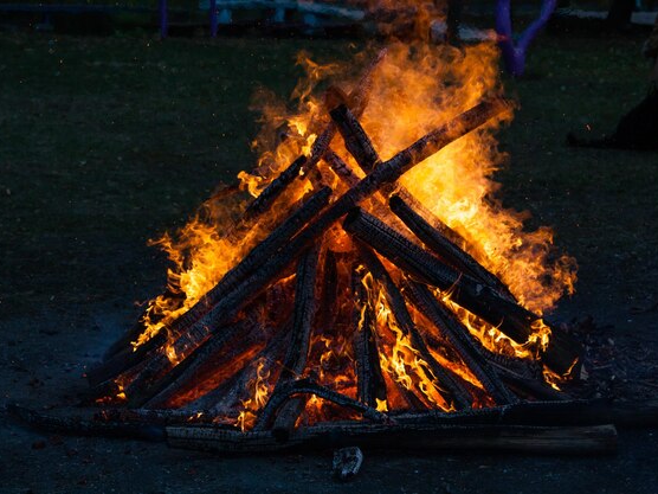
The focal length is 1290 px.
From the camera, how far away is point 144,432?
19.3 ft

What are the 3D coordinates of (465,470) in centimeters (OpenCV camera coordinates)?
(59, 97, 557)

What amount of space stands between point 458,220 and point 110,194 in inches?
196

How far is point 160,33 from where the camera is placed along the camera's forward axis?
69.1 ft

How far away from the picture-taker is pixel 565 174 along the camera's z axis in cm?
1233

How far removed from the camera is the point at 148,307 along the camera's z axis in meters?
7.65

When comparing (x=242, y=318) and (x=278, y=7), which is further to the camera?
(x=278, y=7)

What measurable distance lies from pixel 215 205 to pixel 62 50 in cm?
964

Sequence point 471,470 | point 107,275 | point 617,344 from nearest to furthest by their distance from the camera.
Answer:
point 471,470 → point 617,344 → point 107,275

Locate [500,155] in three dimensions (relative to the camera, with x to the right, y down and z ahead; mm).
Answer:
(1699, -905, 12755)

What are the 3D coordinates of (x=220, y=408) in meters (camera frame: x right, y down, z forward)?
(-0.51, 0.76, 6.06)

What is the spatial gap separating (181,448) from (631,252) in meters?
4.76

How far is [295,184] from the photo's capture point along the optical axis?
21.8 ft

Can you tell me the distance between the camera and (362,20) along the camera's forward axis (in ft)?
72.6

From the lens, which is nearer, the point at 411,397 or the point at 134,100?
the point at 411,397

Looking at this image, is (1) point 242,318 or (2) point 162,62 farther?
(2) point 162,62

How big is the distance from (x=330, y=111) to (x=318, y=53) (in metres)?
13.6

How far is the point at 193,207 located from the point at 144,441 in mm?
5129

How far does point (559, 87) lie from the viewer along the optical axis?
57.8 feet

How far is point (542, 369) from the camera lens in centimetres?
652

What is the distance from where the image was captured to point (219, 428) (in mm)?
5756

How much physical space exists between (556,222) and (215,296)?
465cm

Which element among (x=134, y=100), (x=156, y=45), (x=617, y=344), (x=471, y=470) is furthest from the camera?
(x=156, y=45)
